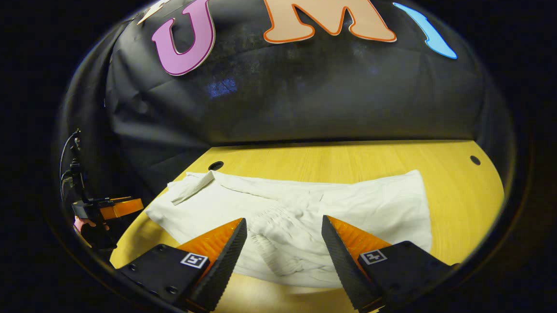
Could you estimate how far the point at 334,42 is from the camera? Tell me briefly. Somewhere near 0.254 m.
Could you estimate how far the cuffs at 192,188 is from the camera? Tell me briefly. Somewhere near 0.360 m.
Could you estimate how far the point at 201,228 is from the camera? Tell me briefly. Somewhere near 0.254 m.
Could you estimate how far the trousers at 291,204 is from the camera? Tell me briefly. Somewhere near 0.279 m.
